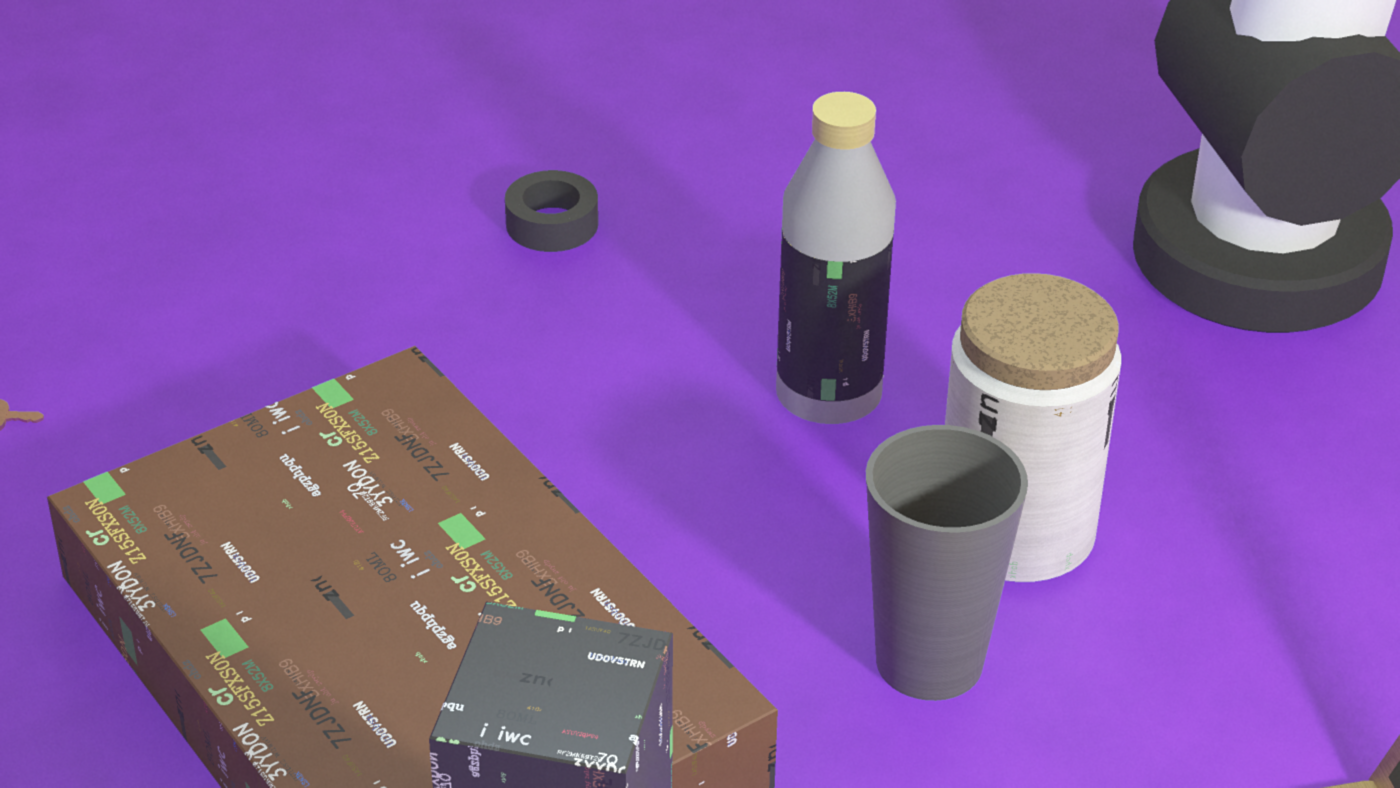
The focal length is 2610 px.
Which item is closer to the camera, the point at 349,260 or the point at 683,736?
the point at 683,736

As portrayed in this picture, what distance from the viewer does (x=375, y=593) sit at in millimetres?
1159

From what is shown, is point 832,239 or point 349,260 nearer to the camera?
point 832,239

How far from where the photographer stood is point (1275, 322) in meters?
1.39

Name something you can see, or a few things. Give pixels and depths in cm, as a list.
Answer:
- cup (936, 565): 111.9 cm

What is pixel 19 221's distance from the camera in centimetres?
146.0

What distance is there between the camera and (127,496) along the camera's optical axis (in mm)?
1206

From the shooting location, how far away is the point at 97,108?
5.079 ft

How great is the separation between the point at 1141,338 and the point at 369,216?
0.43 metres

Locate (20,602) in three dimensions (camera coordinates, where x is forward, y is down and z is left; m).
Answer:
(1.227, 0.098, 0.319)

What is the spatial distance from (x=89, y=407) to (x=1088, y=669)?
0.52 metres

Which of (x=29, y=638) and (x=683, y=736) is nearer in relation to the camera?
(x=683, y=736)

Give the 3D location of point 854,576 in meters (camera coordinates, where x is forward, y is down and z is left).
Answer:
(1.246, 0.087, -0.074)

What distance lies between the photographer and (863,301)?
128.6 cm

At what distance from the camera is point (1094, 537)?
1.25m

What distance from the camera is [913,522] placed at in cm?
110.8

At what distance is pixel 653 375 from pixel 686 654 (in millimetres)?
261

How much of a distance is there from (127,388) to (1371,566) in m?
0.63
